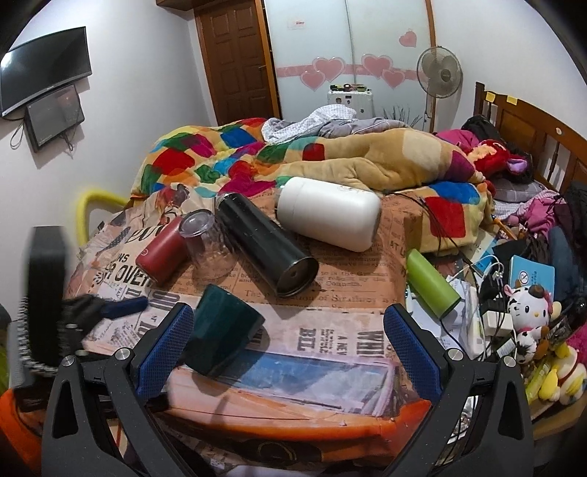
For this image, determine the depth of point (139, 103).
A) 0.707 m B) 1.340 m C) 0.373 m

B)

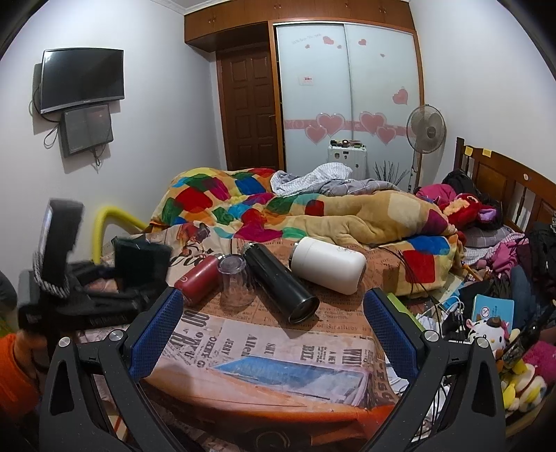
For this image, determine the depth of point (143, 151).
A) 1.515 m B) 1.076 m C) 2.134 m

A)

